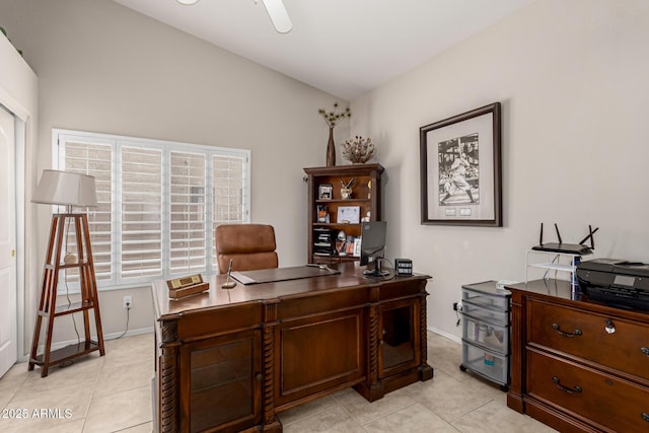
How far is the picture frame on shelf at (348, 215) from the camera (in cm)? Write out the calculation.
Opposite edges: (336, 215), (360, 215)
Actual span ~ 30.4 cm
Span in the image = 360 - 336 = 24 px
Focal length ~ 310 px
Depth = focal length * actual span / span in the image = 310 * 30.4 / 24 = 392.7 cm
